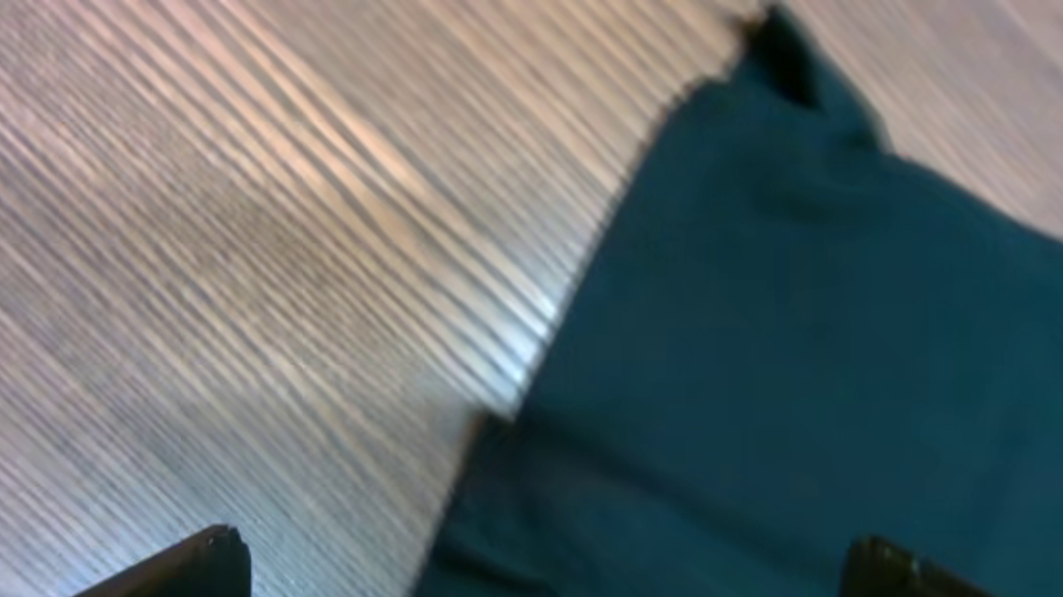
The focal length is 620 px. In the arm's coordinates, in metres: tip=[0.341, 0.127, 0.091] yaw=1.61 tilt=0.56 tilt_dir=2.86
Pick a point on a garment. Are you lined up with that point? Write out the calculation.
Garment: at (847, 364)
Where the gripper would land: (481, 475)
Error right in the image ≈ 0.129 m
Error up in the image ≈ 0.036 m
Image right, in the arm's axes = (cos(yaw), sin(yaw)) = (cos(1.61), sin(1.61)) = (-0.039, 0.999)
Image up, in the arm's axes = (-sin(yaw), cos(yaw)) = (-0.999, -0.039)
Move = error right × image right + error up × image up = 0.129 × (-0.039, 0.999) + 0.036 × (-0.999, -0.039) = (-0.041, 0.127) m
New position = tip + move = (0.341, 0.127) + (-0.041, 0.127) = (0.300, 0.254) m
Distance to move = √((-0.041)² + 0.127²) = 0.133 m
Lined up (within 0.02 m)? 0.133 ≥ 0.02, so no
